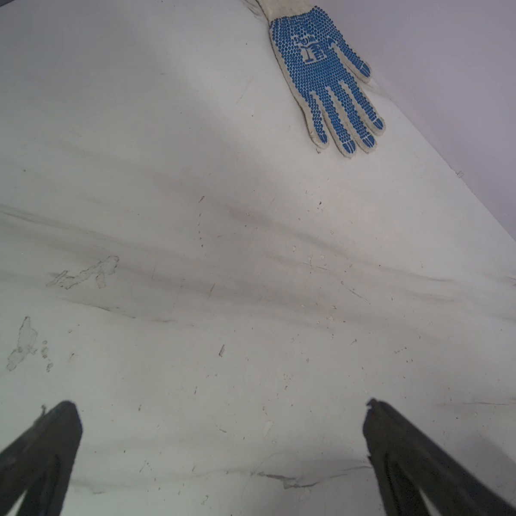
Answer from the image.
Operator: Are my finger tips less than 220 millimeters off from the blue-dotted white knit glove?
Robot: no
